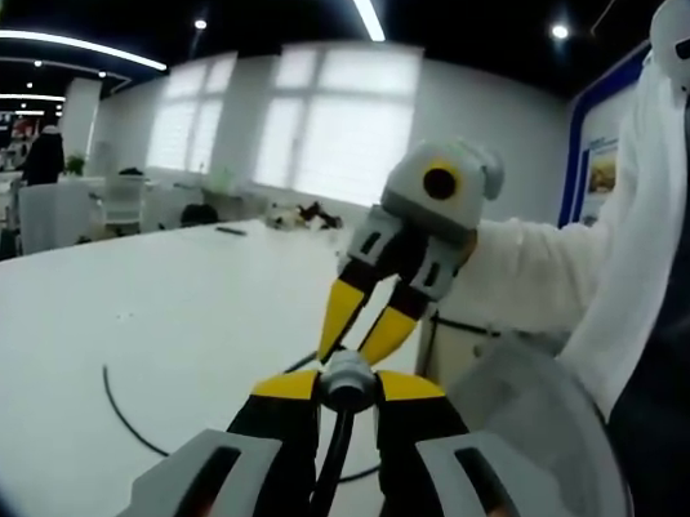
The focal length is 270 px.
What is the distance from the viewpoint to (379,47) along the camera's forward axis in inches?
86.54

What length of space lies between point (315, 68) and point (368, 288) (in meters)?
3.06

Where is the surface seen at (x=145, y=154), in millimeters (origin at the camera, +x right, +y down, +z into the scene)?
(-3204, -1637, 3273)

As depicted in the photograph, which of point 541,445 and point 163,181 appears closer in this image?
point 541,445

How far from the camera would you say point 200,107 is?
9.425 ft

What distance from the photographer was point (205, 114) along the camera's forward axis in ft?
9.42

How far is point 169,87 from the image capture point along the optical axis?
2.96 meters

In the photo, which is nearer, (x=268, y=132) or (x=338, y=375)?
(x=338, y=375)

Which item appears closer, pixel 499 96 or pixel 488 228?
pixel 488 228

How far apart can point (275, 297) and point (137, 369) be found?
468mm

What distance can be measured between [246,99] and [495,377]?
11.217ft

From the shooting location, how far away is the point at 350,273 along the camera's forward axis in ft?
0.57

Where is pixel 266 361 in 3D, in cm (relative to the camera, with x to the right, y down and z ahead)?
(-15.3, 20.2, 49.3)

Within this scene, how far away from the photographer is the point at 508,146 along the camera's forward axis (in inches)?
81.75

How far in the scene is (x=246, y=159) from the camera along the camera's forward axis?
282.5 centimetres

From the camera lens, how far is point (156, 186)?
7.701ft

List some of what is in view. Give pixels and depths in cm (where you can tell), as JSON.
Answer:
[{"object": "cable", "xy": [332, 451]}, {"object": "gland", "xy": [348, 377], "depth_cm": 9.9}]

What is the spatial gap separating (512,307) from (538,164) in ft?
8.46
